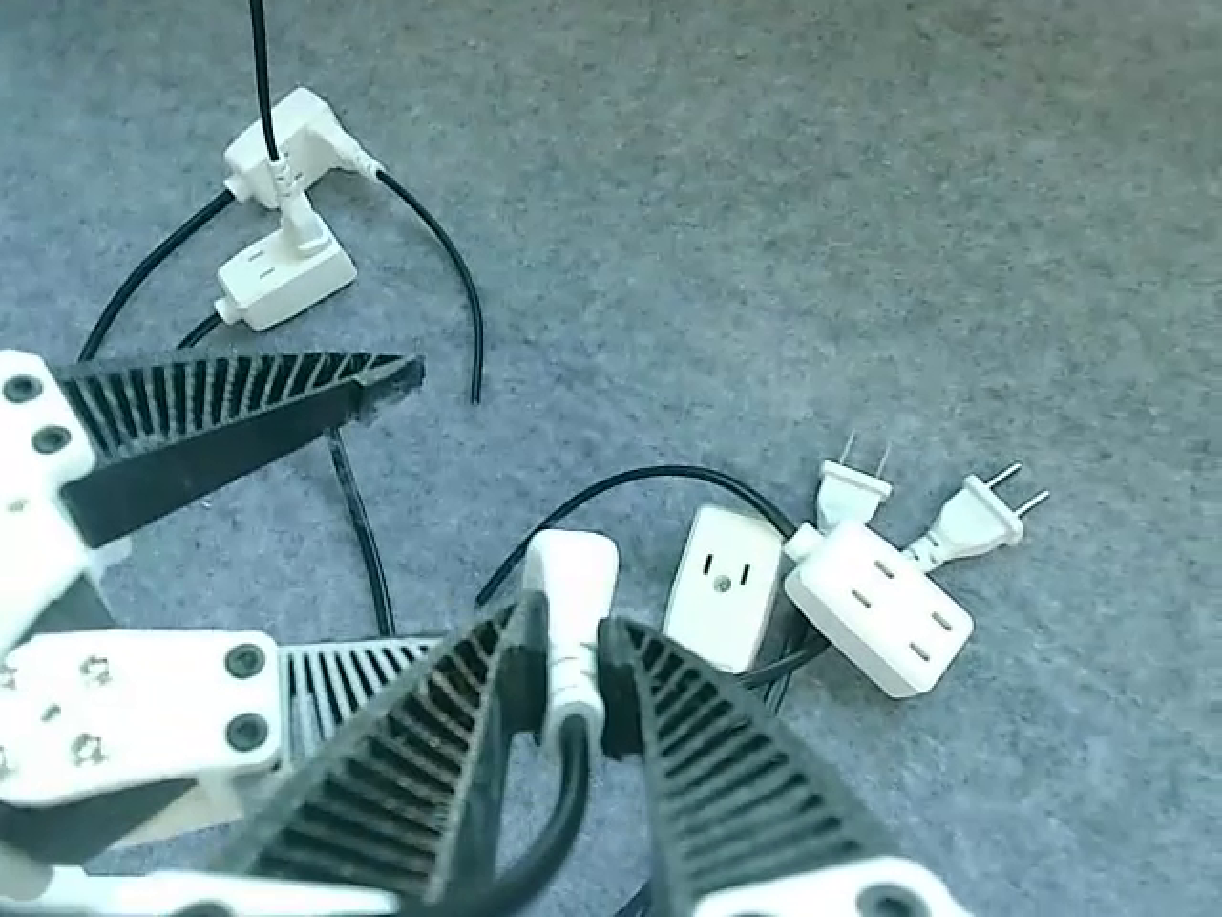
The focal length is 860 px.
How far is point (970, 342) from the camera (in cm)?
30.1
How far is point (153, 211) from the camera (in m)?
0.368
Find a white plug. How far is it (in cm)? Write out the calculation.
Location: (722, 593)
Edges: (676, 574), (773, 603)
Apparent size = √((773 - 676)² + (603 - 574)²) = 101 px
True size ≈ 3.0 cm
Distance = focal length × true size / apparent size = 860 × 3.0 / 101 = 25.5 cm
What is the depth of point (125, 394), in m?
0.159
